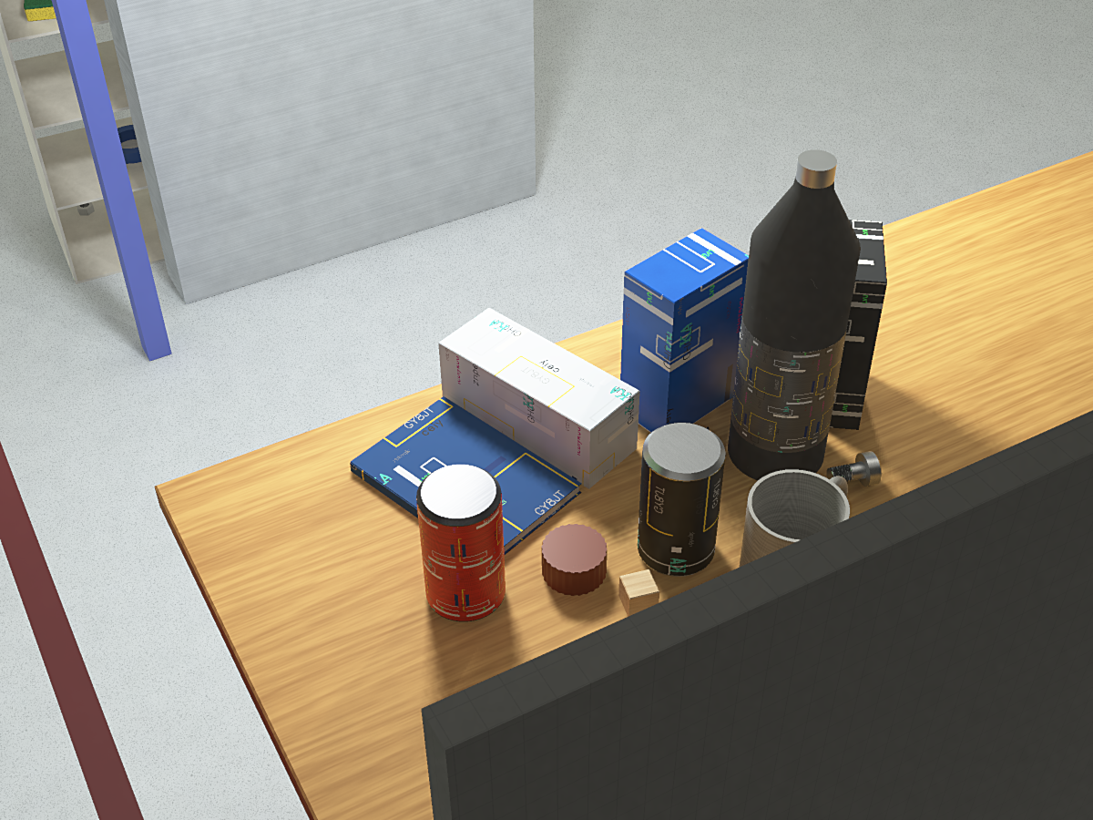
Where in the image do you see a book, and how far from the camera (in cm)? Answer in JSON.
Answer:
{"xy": [468, 445], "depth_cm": 128.6}

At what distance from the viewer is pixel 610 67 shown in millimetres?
3576

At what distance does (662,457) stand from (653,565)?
11.3cm

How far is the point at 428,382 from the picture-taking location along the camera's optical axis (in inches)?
105.89

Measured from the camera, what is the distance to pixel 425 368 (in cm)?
271.9

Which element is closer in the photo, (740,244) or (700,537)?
(700,537)

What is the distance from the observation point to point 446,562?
1098 millimetres

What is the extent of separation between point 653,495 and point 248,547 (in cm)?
35.6

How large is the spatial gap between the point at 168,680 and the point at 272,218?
1.044 metres

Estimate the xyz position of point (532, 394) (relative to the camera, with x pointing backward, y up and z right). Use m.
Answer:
(-1.245, 0.013, -0.012)

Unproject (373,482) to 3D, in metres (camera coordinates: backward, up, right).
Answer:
(-1.258, -0.065, -0.154)

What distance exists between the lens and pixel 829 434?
1311mm

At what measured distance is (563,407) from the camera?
1.232 m

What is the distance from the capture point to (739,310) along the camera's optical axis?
1272mm

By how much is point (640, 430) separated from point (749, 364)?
15.8 cm

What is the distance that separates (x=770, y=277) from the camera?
112.2 cm

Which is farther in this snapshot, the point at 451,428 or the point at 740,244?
the point at 740,244

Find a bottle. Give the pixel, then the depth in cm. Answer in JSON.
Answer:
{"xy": [793, 325], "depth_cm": 114.0}

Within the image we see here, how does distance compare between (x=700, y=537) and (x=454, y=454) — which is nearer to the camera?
(x=700, y=537)
